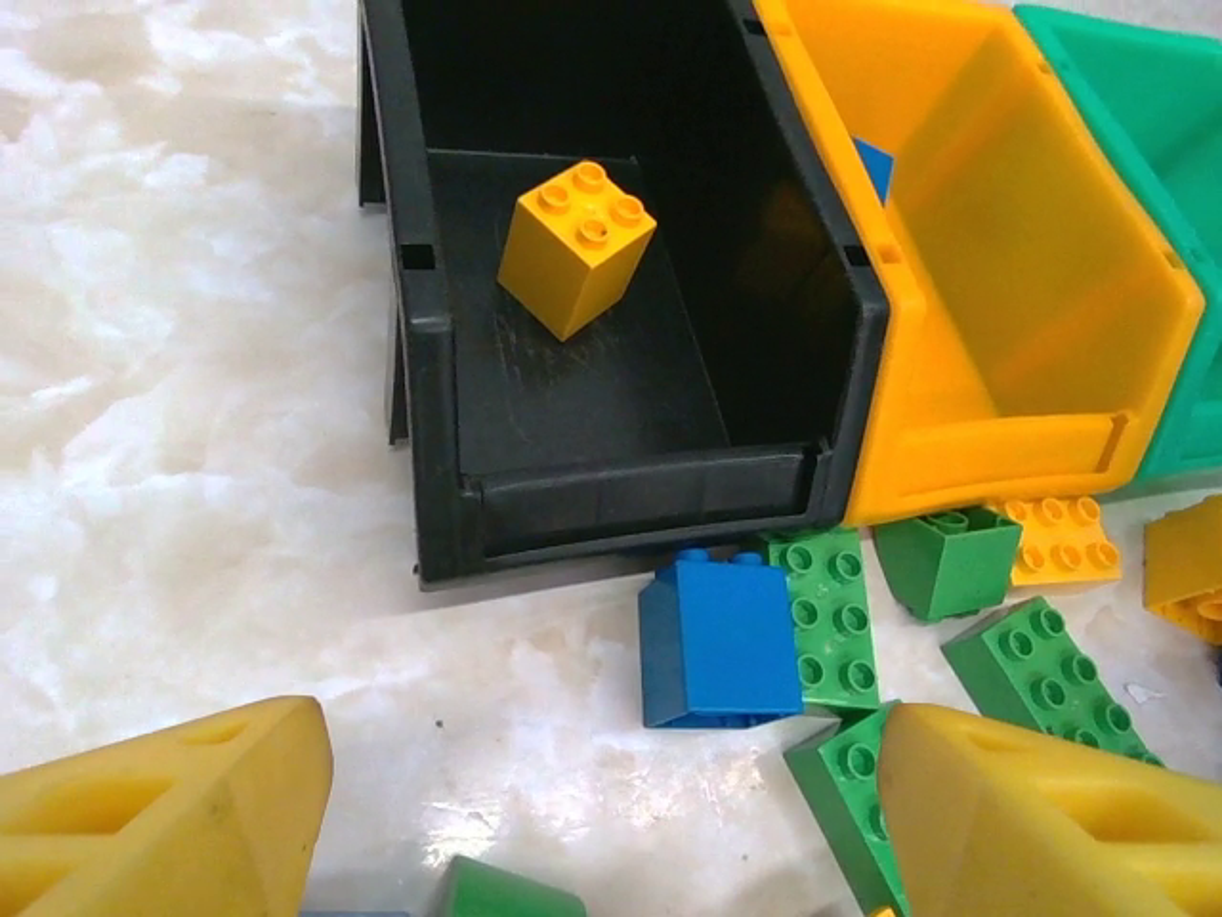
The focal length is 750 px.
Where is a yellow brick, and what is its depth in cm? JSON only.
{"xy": [1062, 549], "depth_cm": 24.5}
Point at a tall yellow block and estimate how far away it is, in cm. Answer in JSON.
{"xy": [579, 234], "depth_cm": 22.0}
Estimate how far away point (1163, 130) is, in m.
0.338
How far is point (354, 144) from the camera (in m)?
0.268
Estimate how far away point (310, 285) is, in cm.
23.8
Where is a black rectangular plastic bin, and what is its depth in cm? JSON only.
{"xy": [701, 415], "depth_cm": 25.3}
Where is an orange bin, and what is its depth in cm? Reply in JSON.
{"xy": [1045, 306], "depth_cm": 27.1}
